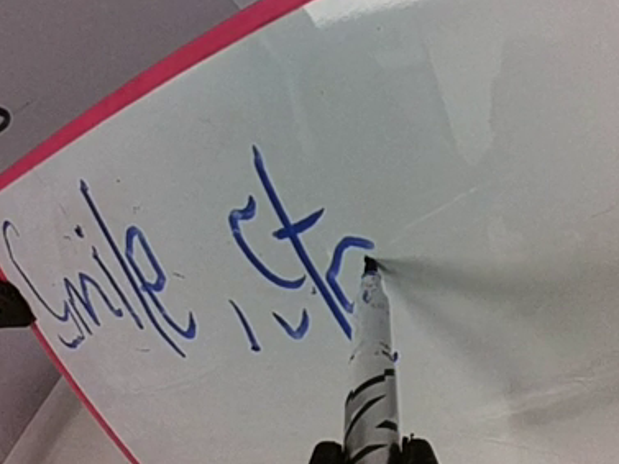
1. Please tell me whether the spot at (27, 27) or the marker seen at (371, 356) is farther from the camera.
The spot at (27, 27) is more distant.
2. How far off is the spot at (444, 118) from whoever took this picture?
Looks like 12.5 centimeters.
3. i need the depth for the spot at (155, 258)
Approximately 19.5 centimeters.
